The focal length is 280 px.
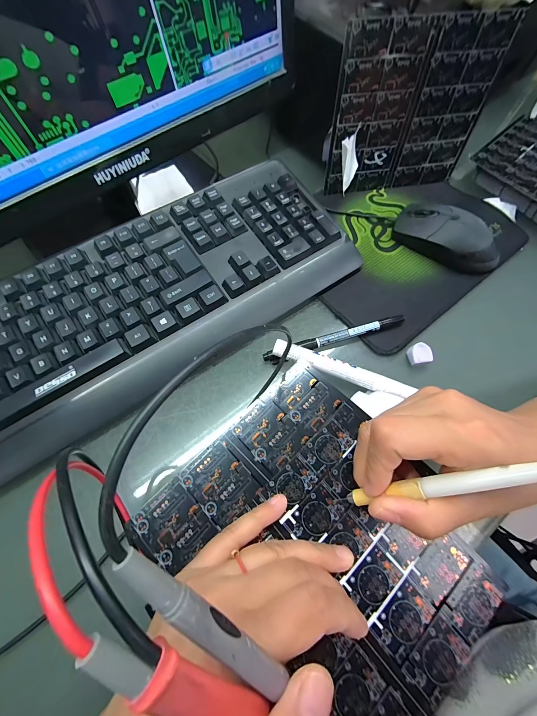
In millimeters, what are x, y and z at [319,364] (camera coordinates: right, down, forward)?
(44, 6, 246)

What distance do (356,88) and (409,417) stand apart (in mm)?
316

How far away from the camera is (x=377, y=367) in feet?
0.881

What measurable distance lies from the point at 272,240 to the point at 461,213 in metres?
0.202

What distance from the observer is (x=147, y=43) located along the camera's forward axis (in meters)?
0.224

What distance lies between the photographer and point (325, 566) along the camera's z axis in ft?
0.534

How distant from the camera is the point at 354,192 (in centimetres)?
36.1

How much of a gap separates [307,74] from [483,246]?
275mm

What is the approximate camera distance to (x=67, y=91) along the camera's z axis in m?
0.213

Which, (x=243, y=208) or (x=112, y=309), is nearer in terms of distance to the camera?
(x=112, y=309)

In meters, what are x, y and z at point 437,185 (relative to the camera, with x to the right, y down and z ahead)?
(0.220, -0.225, 0.370)

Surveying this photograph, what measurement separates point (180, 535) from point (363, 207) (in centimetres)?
38.4

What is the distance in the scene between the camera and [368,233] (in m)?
0.333

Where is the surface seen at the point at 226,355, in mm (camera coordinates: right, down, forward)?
(-40, -3, 271)

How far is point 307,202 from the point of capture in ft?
1.031

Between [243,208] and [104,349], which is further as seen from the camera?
[243,208]

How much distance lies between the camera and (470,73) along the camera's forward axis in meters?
0.282

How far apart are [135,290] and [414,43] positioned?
33.3 cm

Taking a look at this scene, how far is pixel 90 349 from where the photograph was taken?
9.30 inches

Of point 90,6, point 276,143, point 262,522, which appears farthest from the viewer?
point 276,143

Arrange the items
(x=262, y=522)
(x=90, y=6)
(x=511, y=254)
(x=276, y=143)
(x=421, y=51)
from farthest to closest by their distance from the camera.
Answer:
1. (x=276, y=143)
2. (x=511, y=254)
3. (x=421, y=51)
4. (x=90, y=6)
5. (x=262, y=522)

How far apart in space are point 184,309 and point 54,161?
0.511ft

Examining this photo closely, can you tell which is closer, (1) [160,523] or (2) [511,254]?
(1) [160,523]
